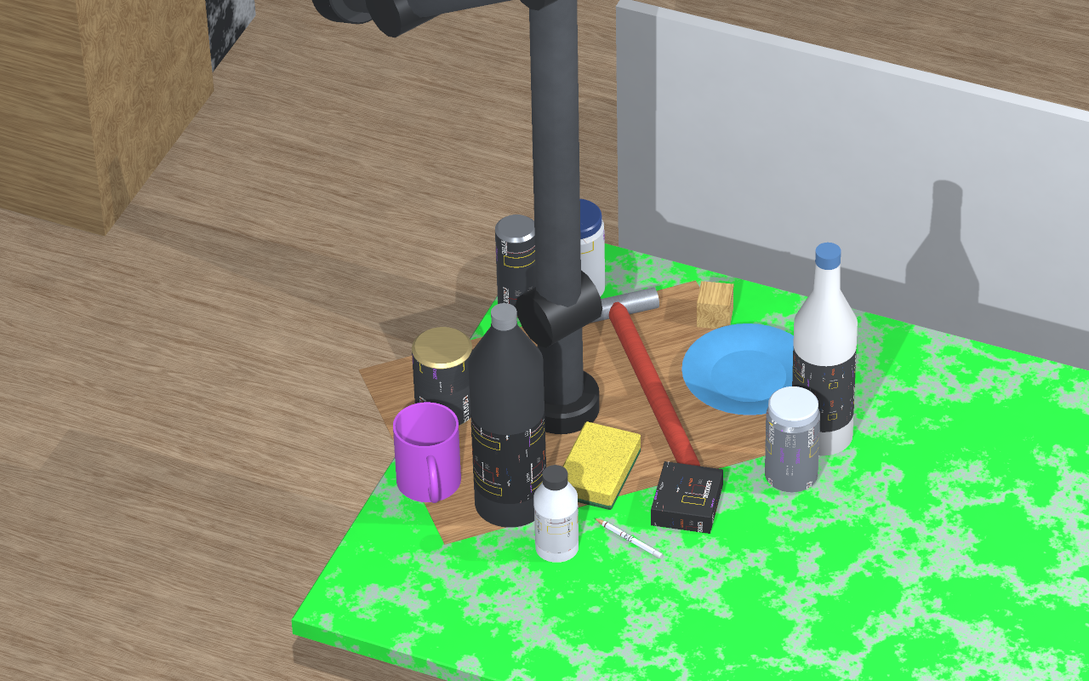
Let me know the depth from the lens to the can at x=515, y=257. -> Approx. 5.11 m
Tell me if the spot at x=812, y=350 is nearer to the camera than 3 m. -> No
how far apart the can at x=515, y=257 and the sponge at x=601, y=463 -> Approx. 0.32 m
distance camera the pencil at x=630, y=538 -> Approx. 4.88 m
